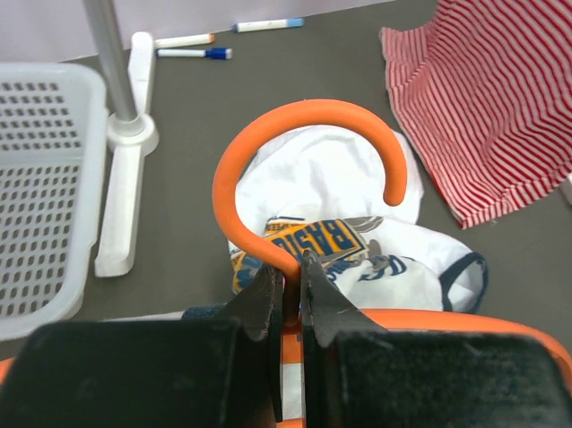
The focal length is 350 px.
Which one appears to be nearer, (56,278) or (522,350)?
(522,350)

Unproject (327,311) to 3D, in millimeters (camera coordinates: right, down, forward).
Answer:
(10, 23, 83)

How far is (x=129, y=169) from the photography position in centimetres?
39.6

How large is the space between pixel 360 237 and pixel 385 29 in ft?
1.503

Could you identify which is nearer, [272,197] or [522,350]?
[522,350]

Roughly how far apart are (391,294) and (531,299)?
207 millimetres

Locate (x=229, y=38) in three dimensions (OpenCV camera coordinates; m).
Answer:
(-0.091, -0.287, 0.569)

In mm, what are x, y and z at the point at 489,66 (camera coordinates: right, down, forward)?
(271, -196, 458)

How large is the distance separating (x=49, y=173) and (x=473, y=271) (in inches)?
19.38

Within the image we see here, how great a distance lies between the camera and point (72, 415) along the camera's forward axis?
0.030 meters

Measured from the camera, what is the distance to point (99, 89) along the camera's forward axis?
33.7 cm

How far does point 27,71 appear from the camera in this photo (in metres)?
0.340

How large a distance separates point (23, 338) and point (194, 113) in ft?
1.042

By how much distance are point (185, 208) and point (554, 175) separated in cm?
44.1

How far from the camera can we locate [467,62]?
0.492m

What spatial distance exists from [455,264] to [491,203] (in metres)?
0.106

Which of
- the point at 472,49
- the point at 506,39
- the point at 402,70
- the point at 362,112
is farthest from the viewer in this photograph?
the point at 402,70

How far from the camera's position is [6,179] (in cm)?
38.7

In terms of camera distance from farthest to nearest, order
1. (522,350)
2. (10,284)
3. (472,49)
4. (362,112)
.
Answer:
(472,49) → (10,284) → (362,112) → (522,350)

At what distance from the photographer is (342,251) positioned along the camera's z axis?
0.336 meters

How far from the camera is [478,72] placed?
0.476m

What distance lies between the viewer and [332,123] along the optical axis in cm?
9.1

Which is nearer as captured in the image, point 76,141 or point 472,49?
point 76,141
